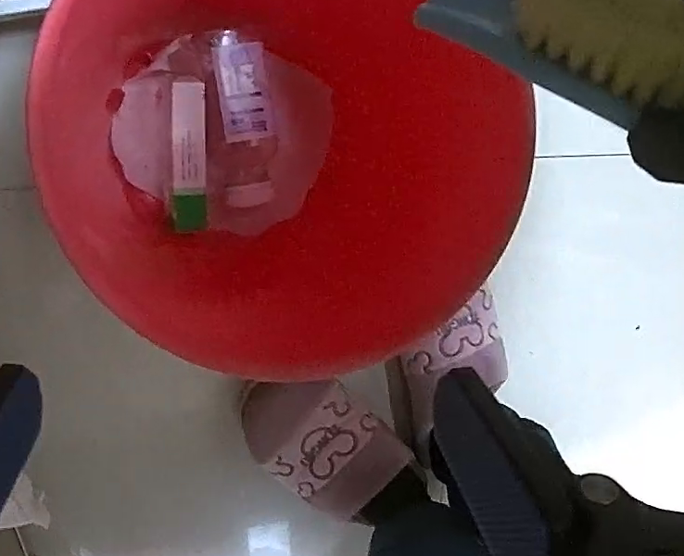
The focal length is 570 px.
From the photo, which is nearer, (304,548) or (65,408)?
(65,408)

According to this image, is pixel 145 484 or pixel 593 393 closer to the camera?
pixel 145 484

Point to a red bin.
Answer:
(411, 169)

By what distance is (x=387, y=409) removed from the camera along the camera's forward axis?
48.9 cm

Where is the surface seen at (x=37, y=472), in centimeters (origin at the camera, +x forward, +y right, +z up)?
(38.0, -23.0, -16.0)

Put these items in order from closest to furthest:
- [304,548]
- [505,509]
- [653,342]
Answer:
[505,509], [304,548], [653,342]

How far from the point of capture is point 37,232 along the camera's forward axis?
358 mm

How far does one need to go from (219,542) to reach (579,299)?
40.8 centimetres

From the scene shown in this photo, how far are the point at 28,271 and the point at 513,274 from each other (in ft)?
1.335

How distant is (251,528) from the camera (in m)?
0.460

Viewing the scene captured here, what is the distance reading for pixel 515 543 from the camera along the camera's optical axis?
0.083 metres

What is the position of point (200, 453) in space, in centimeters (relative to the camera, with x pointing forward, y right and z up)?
(42.7, -10.8, -14.2)

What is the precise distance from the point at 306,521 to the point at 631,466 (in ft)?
1.393

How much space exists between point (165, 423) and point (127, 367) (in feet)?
0.180

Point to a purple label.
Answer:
(246,113)

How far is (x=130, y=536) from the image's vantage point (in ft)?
1.380

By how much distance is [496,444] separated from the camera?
9.3cm

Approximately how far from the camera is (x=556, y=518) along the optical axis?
0.077 meters

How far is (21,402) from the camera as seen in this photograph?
9.2 cm
